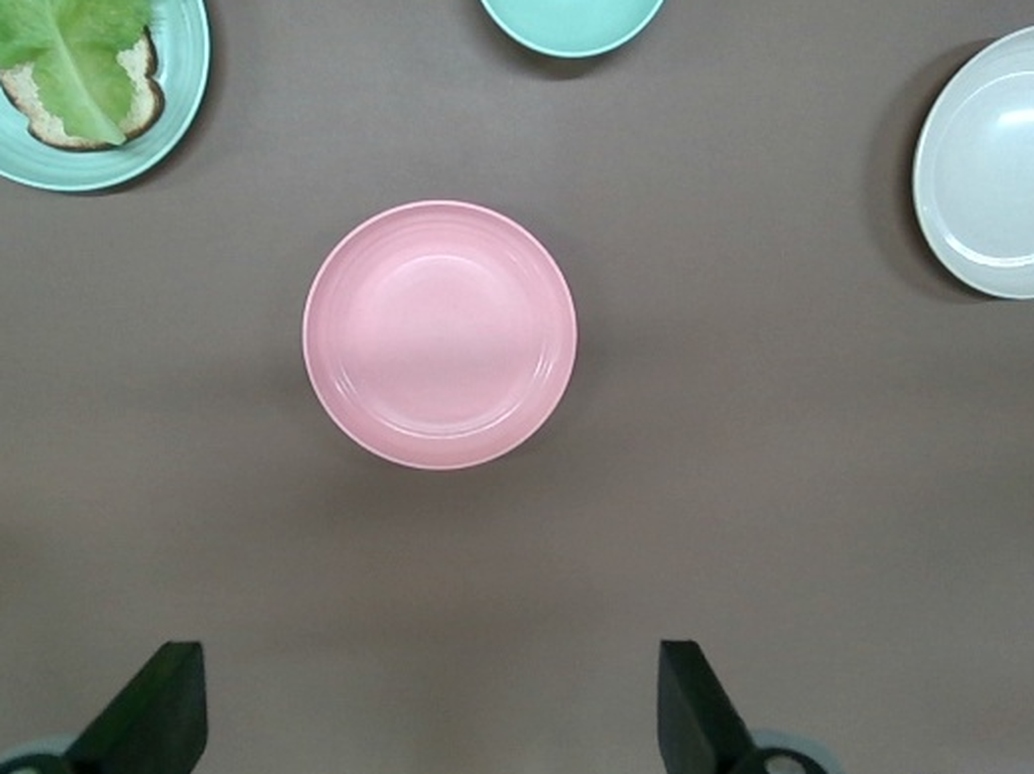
Q: Someone wants to drag the beige plate at (1021, 159) to the pink plate at (441, 336). Do they drag it right or left in the picture?
A: Left
Q: If the robot picked up the beige plate at (1021, 159) and carried it over to the pink plate at (441, 336), would it move up or down in the image?
A: Down
Q: In terms of width, is the pink plate at (441, 336) larger than 0.1 m?
A: Yes
